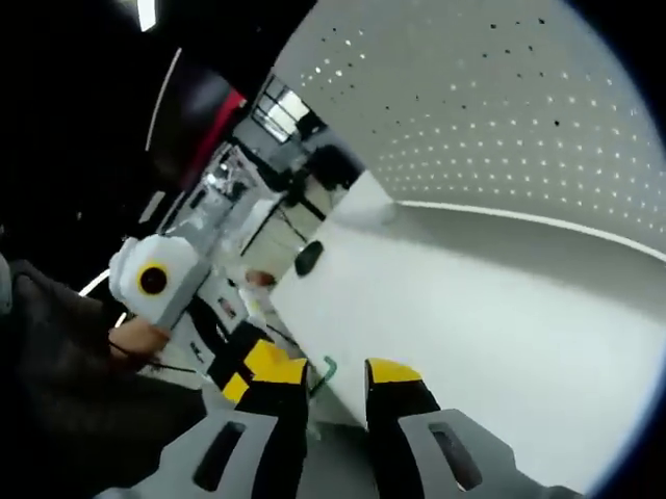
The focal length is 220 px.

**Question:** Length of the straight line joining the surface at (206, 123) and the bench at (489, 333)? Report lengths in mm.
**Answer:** 855mm.

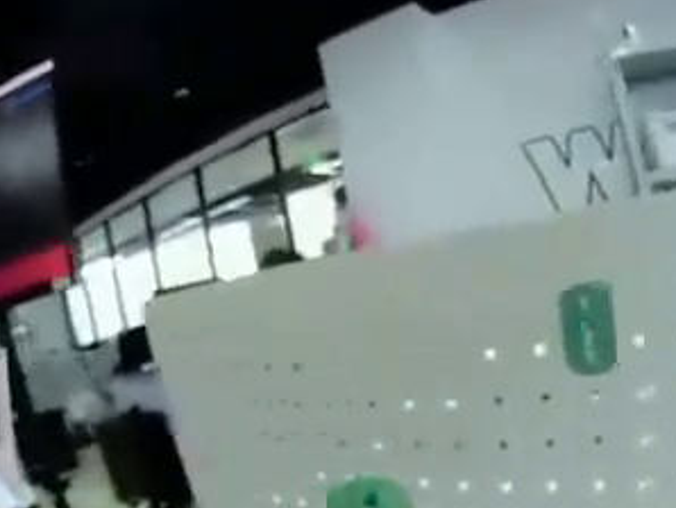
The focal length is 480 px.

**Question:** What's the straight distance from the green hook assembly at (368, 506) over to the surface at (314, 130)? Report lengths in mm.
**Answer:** 3941mm.

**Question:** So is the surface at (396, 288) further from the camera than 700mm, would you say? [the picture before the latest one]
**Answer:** No.

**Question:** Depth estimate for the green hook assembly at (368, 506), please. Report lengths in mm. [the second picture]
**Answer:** 117mm.

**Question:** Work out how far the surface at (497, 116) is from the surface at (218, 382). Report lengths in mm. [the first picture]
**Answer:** 339mm.

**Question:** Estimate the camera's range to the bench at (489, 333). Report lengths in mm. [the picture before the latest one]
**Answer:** 198mm.

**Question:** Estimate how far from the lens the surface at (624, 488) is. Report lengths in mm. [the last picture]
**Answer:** 190mm.

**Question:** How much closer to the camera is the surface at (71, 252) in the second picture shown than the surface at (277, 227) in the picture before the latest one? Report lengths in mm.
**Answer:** 2243mm.

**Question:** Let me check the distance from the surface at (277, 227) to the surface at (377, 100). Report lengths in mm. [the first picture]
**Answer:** 2740mm.

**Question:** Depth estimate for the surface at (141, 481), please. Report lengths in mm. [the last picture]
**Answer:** 2289mm.

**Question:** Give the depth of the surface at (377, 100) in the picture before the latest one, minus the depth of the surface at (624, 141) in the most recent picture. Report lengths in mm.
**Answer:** -1985mm.

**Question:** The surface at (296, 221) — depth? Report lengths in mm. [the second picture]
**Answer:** 4055mm.

